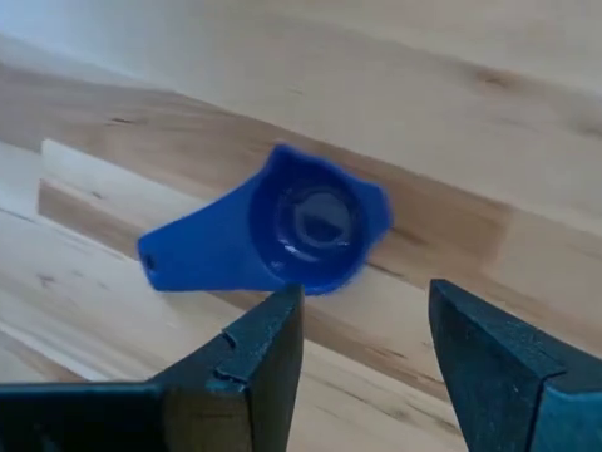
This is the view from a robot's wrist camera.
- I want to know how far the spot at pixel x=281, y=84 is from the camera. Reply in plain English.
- Maybe 172 millimetres.
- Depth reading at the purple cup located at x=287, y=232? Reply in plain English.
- I'd say 175 millimetres.
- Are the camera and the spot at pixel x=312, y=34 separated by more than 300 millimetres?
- No.
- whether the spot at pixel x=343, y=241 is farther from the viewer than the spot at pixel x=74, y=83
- No.
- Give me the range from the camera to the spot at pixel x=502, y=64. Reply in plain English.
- About 139 millimetres from the camera.
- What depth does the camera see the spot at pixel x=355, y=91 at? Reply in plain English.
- The depth is 160 millimetres.
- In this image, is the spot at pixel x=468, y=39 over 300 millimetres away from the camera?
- No.
